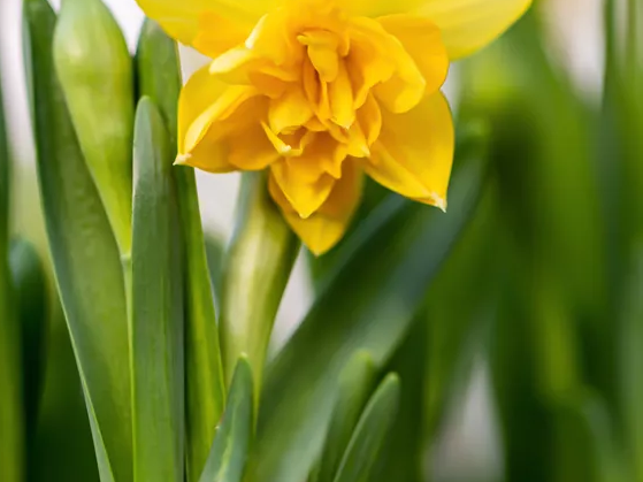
Prompt: How wide do my fingers need to spread to hold the green sheath on stem at (254, 278)? Give it in inches. Digits only.
Response: 0.3

Prompt: What depth would a depth sensor at the camera report for the green sheath on stem at (254, 278)? Give it in inches. Digits only.
Response: 6.8

